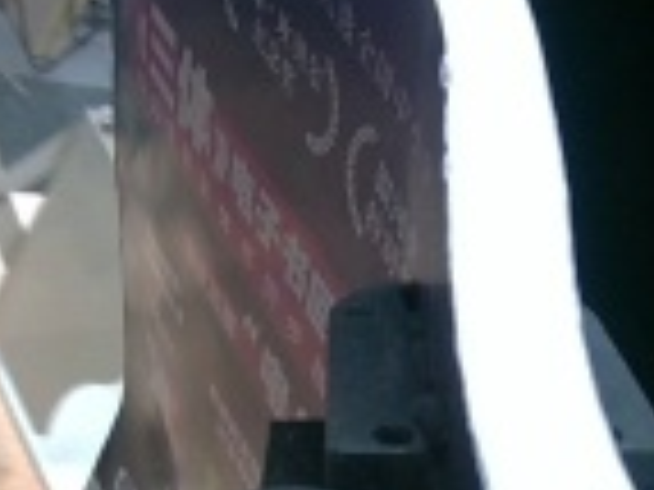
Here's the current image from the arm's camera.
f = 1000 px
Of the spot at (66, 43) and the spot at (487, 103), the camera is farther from the spot at (66, 43).
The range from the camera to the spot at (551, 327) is 0.079 m.
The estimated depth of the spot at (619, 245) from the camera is 1.464 m.
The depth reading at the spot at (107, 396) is 0.524 m.
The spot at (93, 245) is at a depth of 0.425 m.
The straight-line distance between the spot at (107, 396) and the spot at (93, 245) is 0.128 m.
